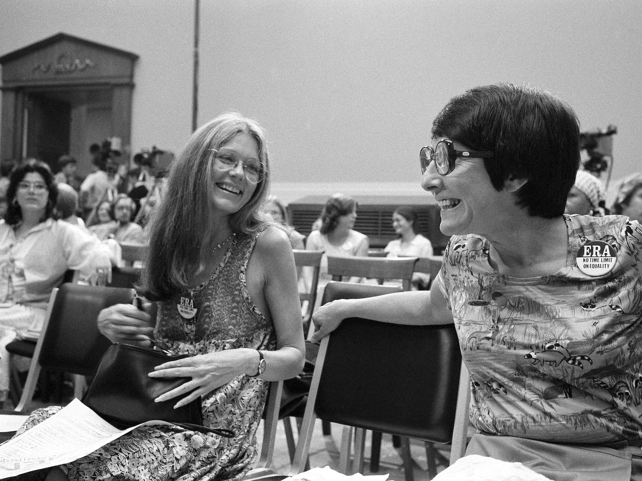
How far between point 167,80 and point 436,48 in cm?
425

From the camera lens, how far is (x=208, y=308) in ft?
5.23

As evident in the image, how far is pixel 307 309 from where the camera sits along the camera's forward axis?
154 inches

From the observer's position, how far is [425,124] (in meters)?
9.47

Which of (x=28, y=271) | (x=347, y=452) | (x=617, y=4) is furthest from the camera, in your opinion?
(x=617, y=4)

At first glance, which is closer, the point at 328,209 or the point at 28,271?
the point at 28,271

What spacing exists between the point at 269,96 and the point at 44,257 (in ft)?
24.0

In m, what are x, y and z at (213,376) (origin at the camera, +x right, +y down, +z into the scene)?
(-0.22, 0.28, 1.40)

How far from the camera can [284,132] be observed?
1019 centimetres

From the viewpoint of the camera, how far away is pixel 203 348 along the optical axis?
5.14 ft

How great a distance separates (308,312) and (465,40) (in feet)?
22.1

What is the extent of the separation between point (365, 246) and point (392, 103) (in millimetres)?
4555

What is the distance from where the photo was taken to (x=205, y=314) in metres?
1.59

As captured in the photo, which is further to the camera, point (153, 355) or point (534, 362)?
point (153, 355)

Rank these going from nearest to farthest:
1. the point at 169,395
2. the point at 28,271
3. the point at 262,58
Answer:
the point at 169,395
the point at 28,271
the point at 262,58

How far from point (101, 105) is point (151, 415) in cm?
1364

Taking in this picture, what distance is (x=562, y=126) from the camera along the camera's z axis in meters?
1.05

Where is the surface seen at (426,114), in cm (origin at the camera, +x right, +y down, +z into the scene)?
(149, -178, 947)

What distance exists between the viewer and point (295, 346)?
5.25ft

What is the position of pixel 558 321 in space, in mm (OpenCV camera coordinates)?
(372, 127, 1053)

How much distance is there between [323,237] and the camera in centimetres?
566

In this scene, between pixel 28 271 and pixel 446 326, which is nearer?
pixel 446 326

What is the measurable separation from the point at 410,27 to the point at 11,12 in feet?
22.5
